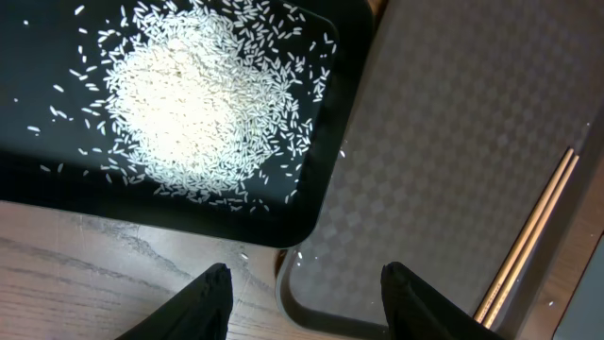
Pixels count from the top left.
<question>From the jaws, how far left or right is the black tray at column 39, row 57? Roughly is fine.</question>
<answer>17 centimeters to the left, approximately.</answer>
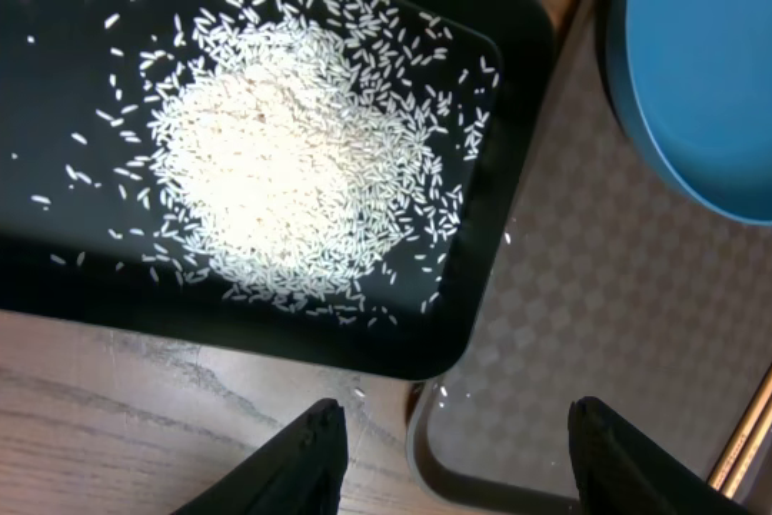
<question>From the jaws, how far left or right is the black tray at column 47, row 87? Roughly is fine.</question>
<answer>17 centimeters to the left, approximately.</answer>
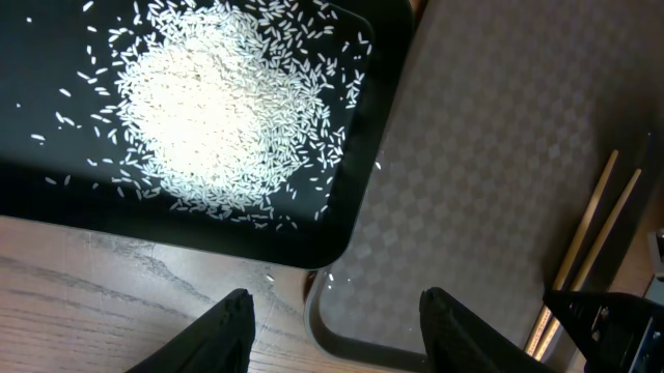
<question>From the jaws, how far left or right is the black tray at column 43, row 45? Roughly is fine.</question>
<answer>17 centimeters to the left, approximately.</answer>
